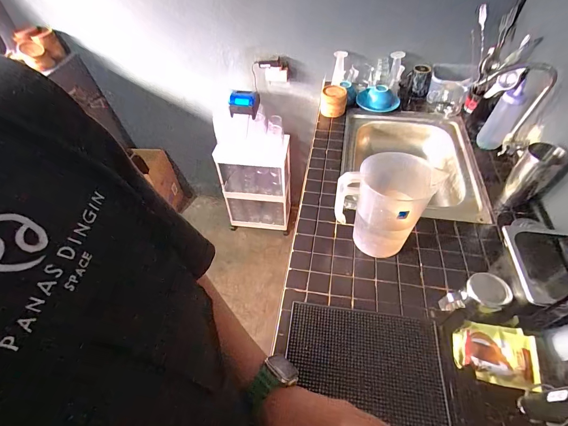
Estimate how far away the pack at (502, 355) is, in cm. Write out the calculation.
Opposite edges: (452, 349), (539, 362)
Actual size ≈ 15.2 cm
Apparent size = sqrt((539 - 452)^2 + (362 - 349)^2) = 88 px
Focal length ≈ 300 px
Depth = focal length * actual size / apparent size = 300 * 15.2 / 88 = 51.8 cm
